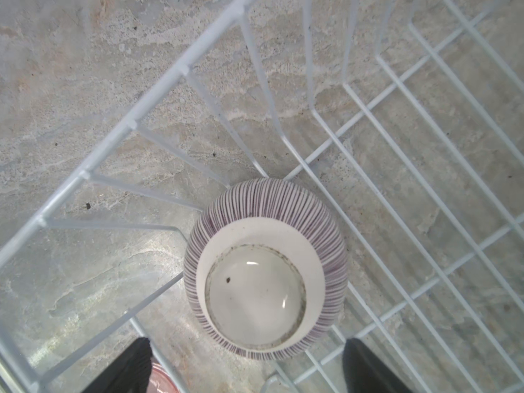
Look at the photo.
Along the line the hand is pointing, how far ahead of the fingertips does the bowl at x=266, y=270 lie? Reply in plain English. -> The approach-axis offset between the TCP and the bowl at x=266, y=270 is 2.8 centimeters.
Identify whether the bowl at x=266, y=270 is left or right of the gripper in the image. Reply in plain English. -> In this image, the bowl at x=266, y=270 sits on the gripper's right.
Self-check: in my camera frame, up or down to aim at the bowl at x=266, y=270? Reply in plain English. -> To aim directly at the bowl at x=266, y=270, the end effector must shift, in its own camera frame, up.
